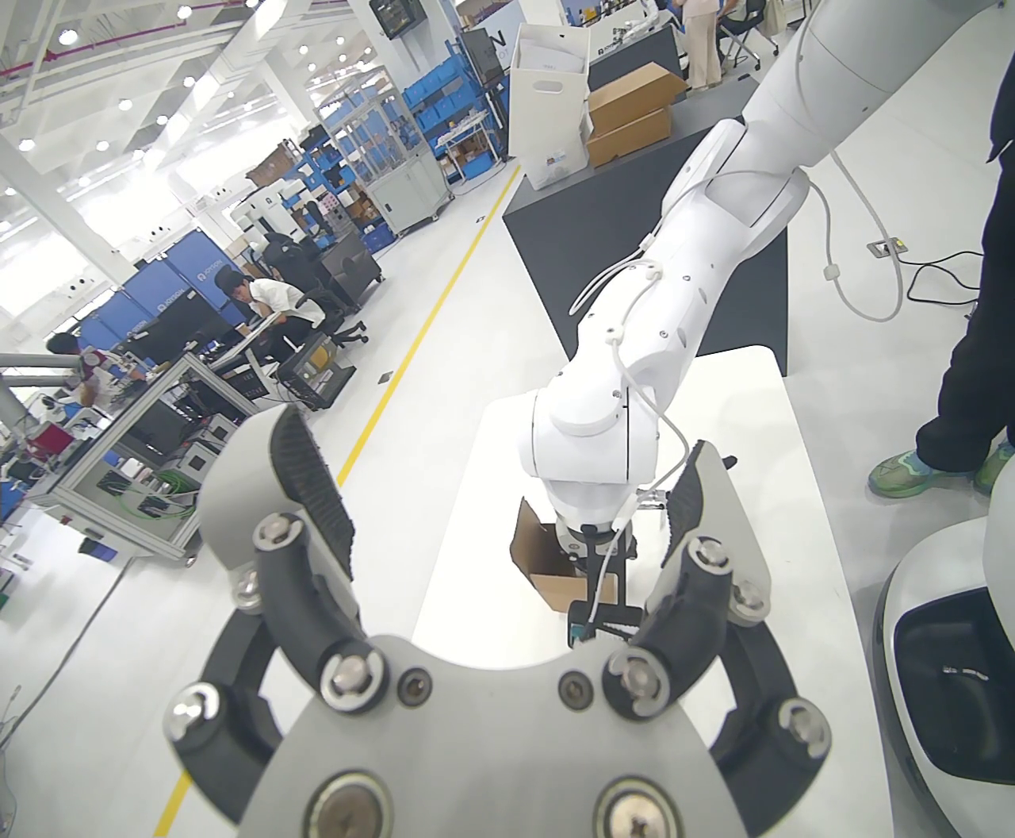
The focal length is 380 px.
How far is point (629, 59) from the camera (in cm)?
205.0
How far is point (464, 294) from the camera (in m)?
3.356
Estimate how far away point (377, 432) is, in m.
2.498
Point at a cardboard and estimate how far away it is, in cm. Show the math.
Location: (650, 129)
Edges: (588, 152), (670, 122)
Apparent size = sqrt((670 - 588)^2 + (152 - 122)^2) = 87 px
Real size ≈ 21.5 cm
Depth = focal length * real size / apparent size = 380 * 21.5 / 87 = 93.9 cm
